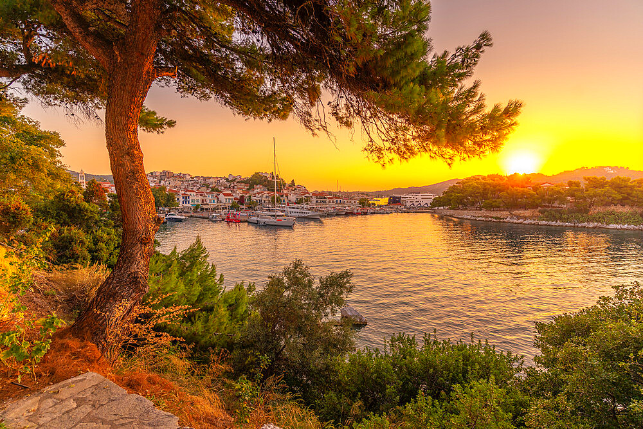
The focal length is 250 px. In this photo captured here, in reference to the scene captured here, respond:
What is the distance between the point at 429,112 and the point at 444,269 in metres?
17.9

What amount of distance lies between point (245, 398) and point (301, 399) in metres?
1.53

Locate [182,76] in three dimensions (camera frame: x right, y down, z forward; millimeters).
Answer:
(-2392, -2364, 4367)

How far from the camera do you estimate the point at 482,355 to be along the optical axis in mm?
4148

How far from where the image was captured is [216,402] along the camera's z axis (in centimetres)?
267

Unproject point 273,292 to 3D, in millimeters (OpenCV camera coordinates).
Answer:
(-978, 1602, 5191)

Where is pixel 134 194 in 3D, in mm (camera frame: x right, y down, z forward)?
(-2122, -226, 2887)

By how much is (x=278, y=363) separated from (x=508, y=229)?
44497 millimetres

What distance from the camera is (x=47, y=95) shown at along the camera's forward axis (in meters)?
4.60

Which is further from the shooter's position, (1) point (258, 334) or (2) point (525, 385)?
(1) point (258, 334)

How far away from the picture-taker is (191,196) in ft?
224

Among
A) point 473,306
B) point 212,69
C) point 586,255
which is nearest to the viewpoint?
point 212,69

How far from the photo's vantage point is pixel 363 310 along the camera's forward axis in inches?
456

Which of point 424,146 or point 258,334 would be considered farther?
point 258,334

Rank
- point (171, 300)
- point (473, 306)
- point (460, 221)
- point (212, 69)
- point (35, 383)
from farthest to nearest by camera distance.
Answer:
point (460, 221) → point (473, 306) → point (171, 300) → point (212, 69) → point (35, 383)

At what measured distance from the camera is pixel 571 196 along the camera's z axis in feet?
156

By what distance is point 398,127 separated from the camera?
131 inches

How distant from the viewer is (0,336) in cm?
167

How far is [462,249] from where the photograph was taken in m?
25.0

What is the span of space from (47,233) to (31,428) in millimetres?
1740

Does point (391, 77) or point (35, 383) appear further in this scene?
point (391, 77)

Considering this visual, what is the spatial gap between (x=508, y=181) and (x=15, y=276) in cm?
8021

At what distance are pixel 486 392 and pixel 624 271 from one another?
2281cm
